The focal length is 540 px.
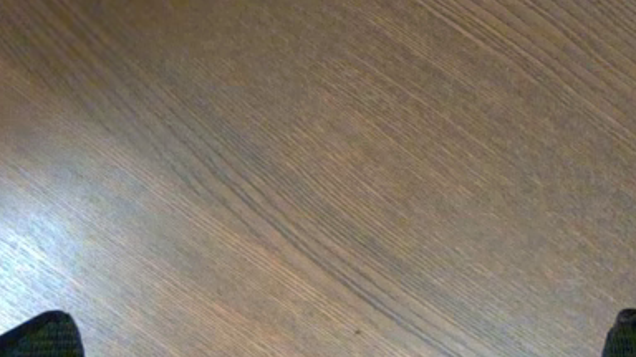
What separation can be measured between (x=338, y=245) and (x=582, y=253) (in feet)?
0.463

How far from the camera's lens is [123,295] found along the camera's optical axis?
356mm

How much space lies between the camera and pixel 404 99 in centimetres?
30.1

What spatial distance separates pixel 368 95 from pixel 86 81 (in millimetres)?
171

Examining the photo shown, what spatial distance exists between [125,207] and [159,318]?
7.5 cm

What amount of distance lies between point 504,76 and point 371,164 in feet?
0.292

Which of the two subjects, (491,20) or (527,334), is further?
(527,334)

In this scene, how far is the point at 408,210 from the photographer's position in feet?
1.030

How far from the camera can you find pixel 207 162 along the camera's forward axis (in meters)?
0.328

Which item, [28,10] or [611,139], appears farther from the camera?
[28,10]

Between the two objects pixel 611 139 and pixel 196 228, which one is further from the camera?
pixel 196 228

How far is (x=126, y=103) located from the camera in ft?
1.079

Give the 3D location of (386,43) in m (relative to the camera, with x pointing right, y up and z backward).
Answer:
(0.039, 0.076, -0.296)

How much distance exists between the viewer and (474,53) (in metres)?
0.289

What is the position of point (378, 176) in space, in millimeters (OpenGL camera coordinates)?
(35, 2, -312)

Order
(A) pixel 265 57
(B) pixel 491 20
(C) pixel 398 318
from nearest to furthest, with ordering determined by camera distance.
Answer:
1. (B) pixel 491 20
2. (A) pixel 265 57
3. (C) pixel 398 318

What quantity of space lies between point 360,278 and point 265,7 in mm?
169

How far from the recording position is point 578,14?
0.276 meters

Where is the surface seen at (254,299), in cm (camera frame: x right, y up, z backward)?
(-3.9, -7.5, -34.2)

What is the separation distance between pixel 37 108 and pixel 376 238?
0.734 feet

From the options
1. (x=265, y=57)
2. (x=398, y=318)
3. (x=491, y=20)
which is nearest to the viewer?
(x=491, y=20)

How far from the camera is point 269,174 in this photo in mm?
323

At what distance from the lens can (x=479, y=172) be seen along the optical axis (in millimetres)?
302
